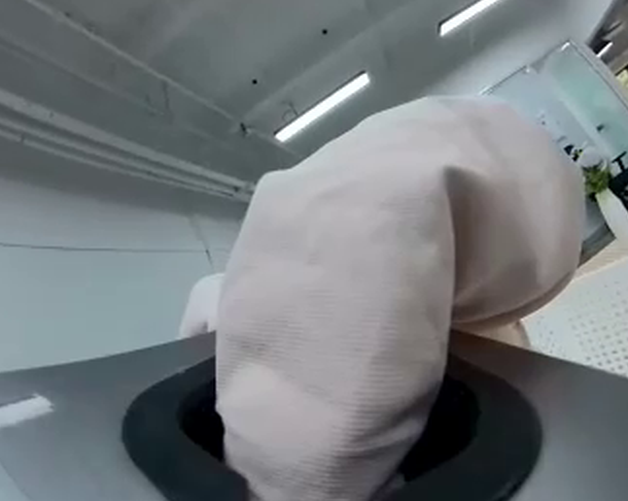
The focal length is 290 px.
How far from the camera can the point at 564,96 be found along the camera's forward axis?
2.653 m

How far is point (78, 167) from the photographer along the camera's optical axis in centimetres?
214.1

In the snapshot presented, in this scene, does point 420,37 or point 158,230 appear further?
point 420,37

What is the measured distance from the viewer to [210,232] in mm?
3292

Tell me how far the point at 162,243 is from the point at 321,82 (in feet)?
8.747

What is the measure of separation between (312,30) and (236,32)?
87.7 cm

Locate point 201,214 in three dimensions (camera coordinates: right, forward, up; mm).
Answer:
(-1303, 3311, 376)

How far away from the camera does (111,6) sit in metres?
1.554

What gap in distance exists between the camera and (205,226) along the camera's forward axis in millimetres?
3262

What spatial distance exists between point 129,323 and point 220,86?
252.8 centimetres

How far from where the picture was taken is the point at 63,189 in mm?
1940

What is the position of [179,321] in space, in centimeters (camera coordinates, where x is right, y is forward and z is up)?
(-108.2, 237.9, -60.8)

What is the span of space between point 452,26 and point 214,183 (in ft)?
9.870

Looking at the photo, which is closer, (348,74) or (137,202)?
(137,202)

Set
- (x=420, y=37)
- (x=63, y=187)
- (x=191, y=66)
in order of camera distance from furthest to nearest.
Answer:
1. (x=420, y=37)
2. (x=191, y=66)
3. (x=63, y=187)

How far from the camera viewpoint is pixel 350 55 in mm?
3064

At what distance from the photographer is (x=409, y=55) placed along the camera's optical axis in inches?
135.11
